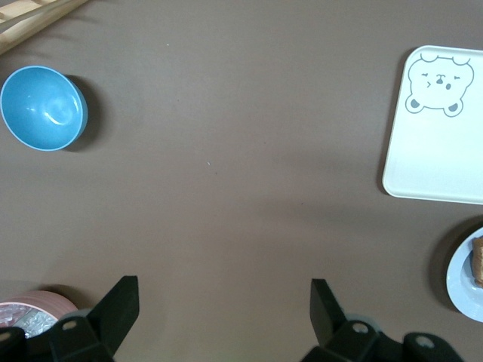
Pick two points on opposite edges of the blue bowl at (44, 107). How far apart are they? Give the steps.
Actual size ≈ 13.1 cm
Edge pixels: (15, 135), (70, 80)
Apparent size = √((70 − 15)² + (135 − 80)²) = 78 px
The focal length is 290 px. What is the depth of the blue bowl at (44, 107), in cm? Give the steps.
Distance from the camera = focal length × actual size / apparent size = 290 × 13.1 / 78 = 48.7 cm
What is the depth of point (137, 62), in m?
0.51
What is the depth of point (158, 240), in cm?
57.8
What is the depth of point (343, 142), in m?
0.54
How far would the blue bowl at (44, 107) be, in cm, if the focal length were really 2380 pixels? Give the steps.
Distance from the camera = focal length × actual size / apparent size = 2380 × 13.1 / 78 = 399.7 cm
